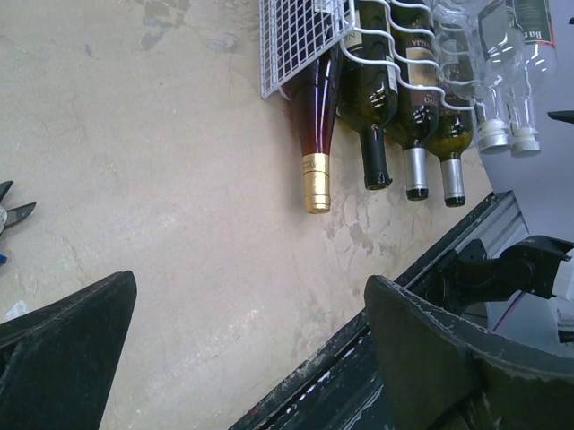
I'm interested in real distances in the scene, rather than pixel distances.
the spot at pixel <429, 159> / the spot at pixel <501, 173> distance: 0.244 meters
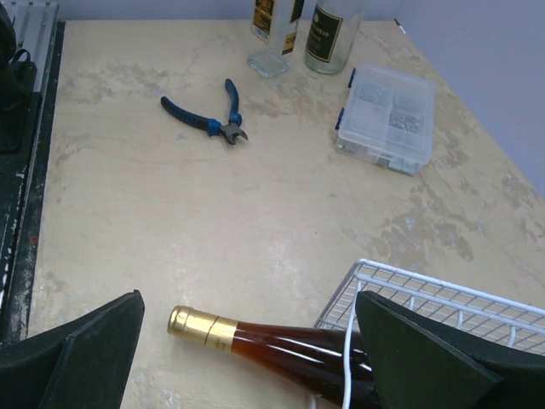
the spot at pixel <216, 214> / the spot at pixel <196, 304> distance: 0.121 meters
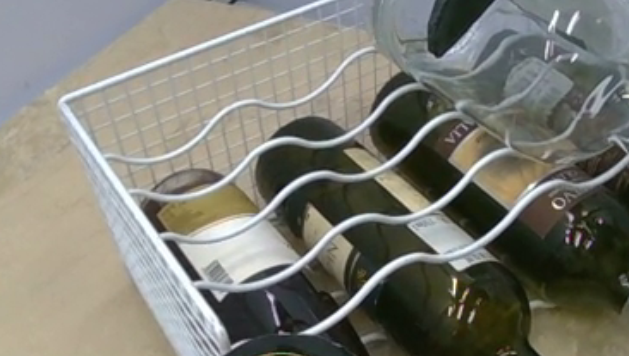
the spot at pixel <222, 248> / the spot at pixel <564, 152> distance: 0.193 meters
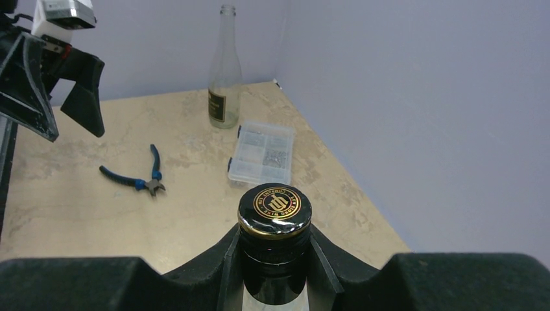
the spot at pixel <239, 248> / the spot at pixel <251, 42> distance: 0.878 meters
